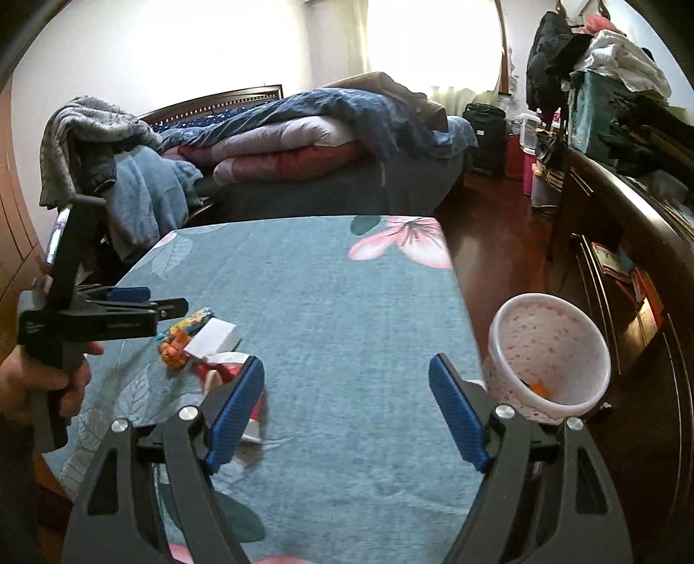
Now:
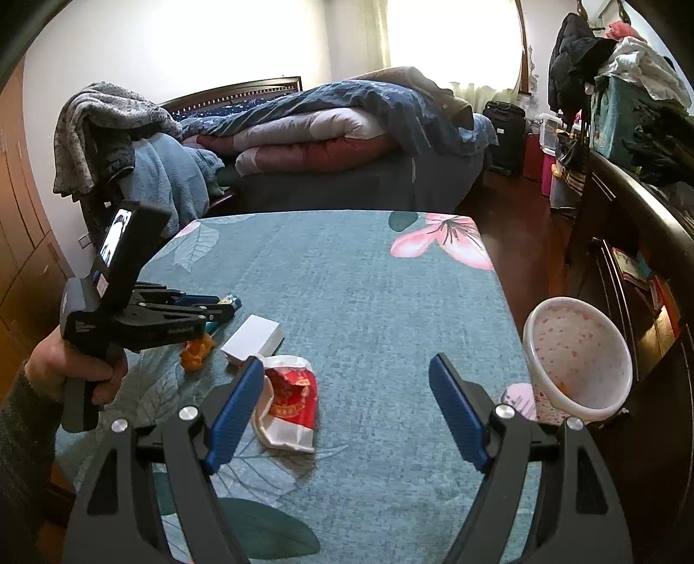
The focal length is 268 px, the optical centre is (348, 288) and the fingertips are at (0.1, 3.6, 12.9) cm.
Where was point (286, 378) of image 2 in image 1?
[232, 373]
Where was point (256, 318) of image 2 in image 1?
[215, 320]
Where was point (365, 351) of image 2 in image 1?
[314, 349]
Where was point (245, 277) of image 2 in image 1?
[212, 283]
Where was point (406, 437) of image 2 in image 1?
[347, 431]
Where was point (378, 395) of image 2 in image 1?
[323, 391]
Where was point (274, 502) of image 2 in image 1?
[226, 489]
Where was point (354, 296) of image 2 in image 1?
[308, 298]
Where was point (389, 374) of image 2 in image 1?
[334, 371]
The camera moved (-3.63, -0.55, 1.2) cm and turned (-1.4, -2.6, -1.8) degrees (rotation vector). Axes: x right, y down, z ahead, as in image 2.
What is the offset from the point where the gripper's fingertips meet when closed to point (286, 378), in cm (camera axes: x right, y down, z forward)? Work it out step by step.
In image 1: (232, 373)
Lens distortion: too large to triangulate
Estimated depth ≈ 16.5 cm
Right of the camera ≈ -4.1 cm
Down from the camera ≈ 5.9 cm
Offset = (right, down, depth) - fingertips = (-4.1, 5.9, 16.5) - (0.1, 3.6, 12.9) = (-4.2, 2.3, 3.6) cm
Between the fingers? no
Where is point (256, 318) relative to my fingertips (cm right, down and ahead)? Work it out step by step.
In image 1: (215, 320)
Lens distortion: too large to triangulate
Estimated depth ≈ 24.1 cm
Right of the camera ≈ -8.7 cm
Down from the camera ≈ 2.8 cm
Offset = (right, down, depth) - fingertips = (-8.7, 2.8, 24.1) - (0.1, 3.6, 12.9) = (-8.8, -0.8, 11.2) cm
Between the fingers? no
